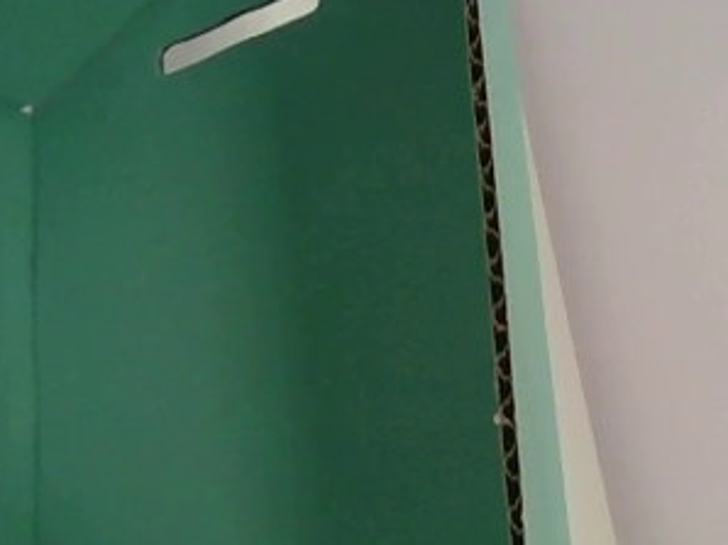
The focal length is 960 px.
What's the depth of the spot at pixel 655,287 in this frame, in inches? 17.5
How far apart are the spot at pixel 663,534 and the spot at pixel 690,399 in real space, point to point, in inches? 2.7
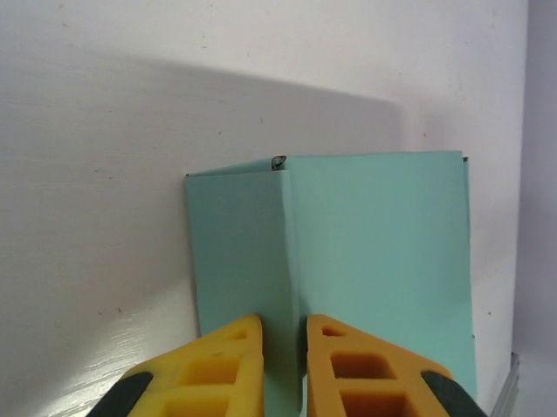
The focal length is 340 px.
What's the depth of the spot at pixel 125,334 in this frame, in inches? 3.7
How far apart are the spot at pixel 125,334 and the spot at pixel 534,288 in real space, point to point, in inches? 28.6
